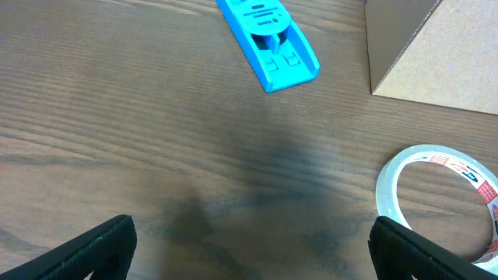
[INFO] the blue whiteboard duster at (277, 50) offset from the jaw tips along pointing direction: 18 cm.
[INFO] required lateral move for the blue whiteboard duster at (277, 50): Right.
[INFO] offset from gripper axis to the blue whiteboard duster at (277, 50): 3 cm to the right / 4 cm up.
